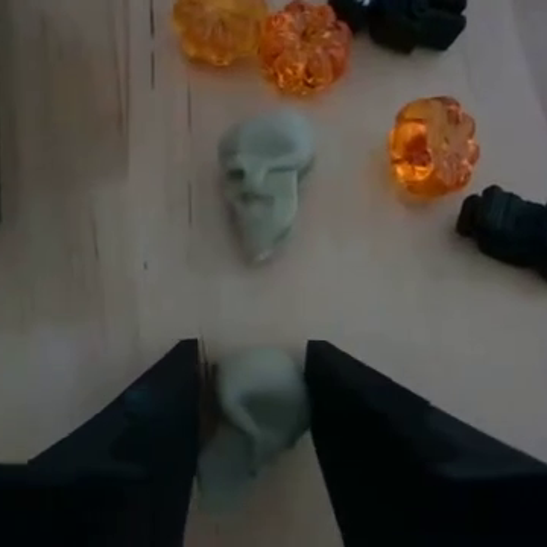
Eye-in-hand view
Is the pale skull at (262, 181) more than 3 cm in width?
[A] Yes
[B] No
[B]

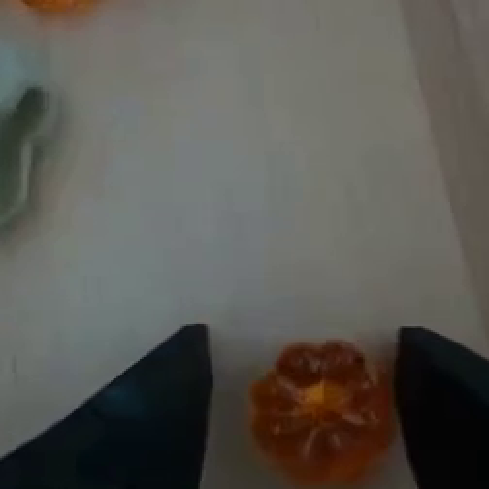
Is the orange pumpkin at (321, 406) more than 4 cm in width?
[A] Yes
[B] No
[B]

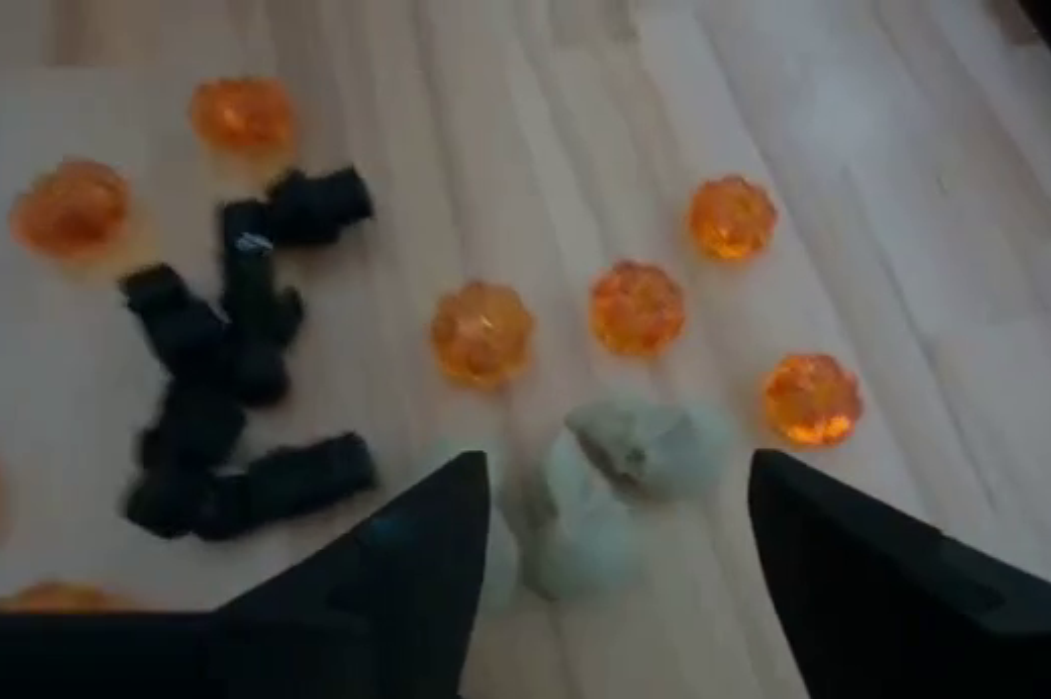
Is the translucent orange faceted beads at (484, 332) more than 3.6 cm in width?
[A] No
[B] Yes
[A]

